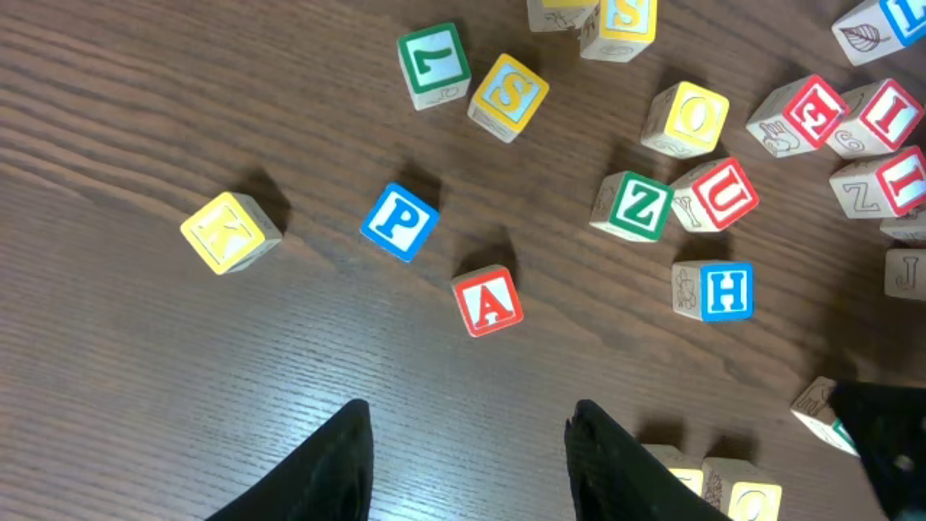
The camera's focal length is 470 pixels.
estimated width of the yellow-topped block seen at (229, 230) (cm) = 4
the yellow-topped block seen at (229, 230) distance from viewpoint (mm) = 228
